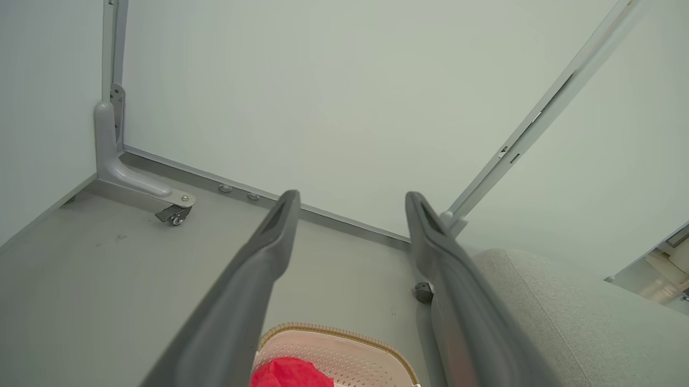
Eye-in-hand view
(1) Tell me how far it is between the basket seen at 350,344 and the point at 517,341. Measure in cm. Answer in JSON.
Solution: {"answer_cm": 48.9}
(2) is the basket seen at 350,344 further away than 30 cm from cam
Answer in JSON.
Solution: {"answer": true}
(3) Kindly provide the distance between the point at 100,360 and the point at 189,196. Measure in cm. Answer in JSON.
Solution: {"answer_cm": 35.3}
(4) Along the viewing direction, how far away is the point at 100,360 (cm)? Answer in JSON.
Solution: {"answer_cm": 40.1}
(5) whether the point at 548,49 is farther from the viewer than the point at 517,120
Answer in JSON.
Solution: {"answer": false}
